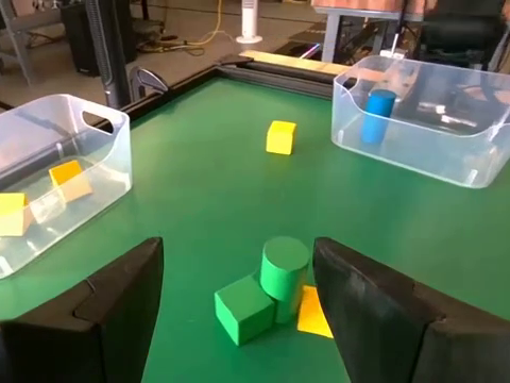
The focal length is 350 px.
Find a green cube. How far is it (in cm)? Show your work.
Location: (242, 312)
Opposite edges: (230, 284), (260, 333)
Size in pixels = √((260 − 230)² + (333 − 284)²) = 57 px
Actual size ≈ 4.0 cm
Distance = focal length × actual size / size in pixels = 350 × 4.0 / 57 = 24.6 cm
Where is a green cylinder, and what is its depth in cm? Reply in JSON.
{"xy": [286, 265], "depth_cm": 21.8}
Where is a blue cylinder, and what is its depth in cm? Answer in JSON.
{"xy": [381, 113], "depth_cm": 40.7}
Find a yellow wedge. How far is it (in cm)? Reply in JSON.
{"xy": [312, 315], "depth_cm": 24.6}
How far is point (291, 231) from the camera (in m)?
0.327
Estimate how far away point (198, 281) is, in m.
0.285
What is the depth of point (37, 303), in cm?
27.4
